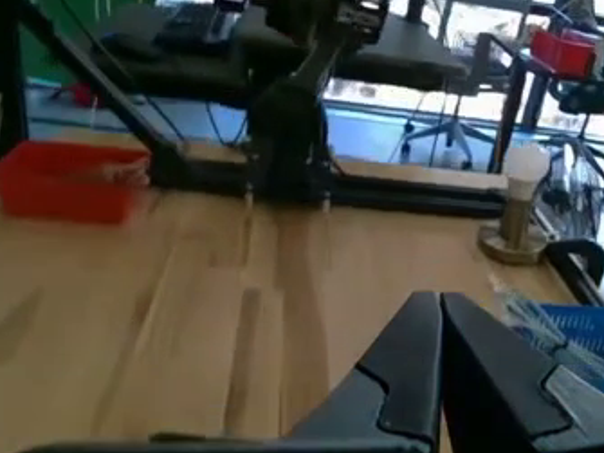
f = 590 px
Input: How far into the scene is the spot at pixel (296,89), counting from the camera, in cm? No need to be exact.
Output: 76 cm
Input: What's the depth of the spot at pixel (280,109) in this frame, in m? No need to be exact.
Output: 0.78 m
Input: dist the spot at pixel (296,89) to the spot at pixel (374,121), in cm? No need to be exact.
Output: 292 cm
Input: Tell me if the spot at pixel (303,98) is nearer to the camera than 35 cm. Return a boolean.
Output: false
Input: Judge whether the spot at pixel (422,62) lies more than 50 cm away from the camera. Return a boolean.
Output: true
